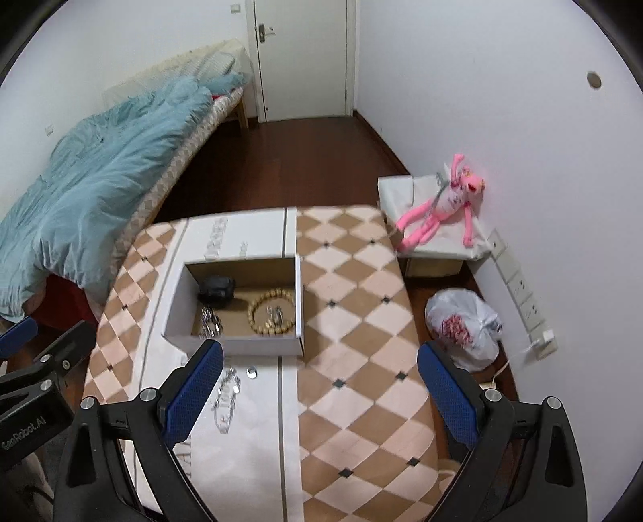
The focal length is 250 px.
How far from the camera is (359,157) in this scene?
1.54m

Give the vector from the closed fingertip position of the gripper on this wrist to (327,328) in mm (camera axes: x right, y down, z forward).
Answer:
(9, 40, 214)

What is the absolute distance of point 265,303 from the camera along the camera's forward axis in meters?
0.37

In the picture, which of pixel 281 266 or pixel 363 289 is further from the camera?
pixel 363 289

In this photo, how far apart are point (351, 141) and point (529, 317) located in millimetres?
1707

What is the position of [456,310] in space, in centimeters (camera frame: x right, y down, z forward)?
(42.2, 11.5, 67.9)

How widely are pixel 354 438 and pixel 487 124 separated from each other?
90.0 centimetres

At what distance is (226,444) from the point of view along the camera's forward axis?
0.24 meters

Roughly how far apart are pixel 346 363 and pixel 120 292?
0.45 metres

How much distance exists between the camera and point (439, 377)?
84 mm

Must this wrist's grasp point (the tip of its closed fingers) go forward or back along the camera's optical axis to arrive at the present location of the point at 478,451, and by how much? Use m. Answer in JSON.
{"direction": "back", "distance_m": 0.087}

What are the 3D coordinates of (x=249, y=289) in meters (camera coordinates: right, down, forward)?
(-0.111, 0.026, 0.381)

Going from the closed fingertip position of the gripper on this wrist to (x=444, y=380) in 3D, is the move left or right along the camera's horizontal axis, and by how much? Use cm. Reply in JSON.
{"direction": "right", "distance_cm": 4.7}

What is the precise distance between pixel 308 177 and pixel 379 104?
820mm

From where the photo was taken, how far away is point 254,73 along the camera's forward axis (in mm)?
1612

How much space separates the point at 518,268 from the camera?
0.57 m

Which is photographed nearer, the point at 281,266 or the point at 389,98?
the point at 281,266

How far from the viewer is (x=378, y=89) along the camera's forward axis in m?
1.38

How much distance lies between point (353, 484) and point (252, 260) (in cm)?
32.3

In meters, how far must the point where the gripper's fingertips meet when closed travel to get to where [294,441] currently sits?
0.21

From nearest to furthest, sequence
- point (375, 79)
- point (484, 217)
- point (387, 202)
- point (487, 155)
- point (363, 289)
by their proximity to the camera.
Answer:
point (363, 289)
point (487, 155)
point (484, 217)
point (387, 202)
point (375, 79)

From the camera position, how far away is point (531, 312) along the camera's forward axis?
51.8 cm

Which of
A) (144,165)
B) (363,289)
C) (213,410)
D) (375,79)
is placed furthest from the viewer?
(375,79)

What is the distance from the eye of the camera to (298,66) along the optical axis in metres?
1.62

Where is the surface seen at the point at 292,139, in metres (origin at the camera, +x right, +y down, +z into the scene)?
(-0.215, -1.062, 1.755)

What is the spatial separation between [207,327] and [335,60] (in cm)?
237.3

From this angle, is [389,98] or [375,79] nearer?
[389,98]
